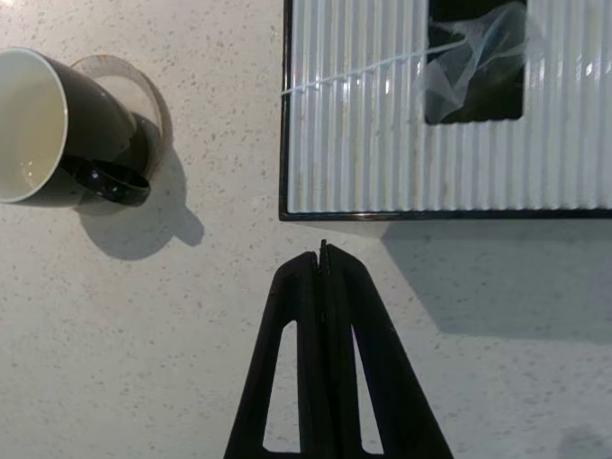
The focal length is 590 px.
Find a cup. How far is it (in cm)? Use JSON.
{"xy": [43, 139], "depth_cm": 37.1}
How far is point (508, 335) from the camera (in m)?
0.323
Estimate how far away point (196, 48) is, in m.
0.398
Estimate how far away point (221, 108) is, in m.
0.392
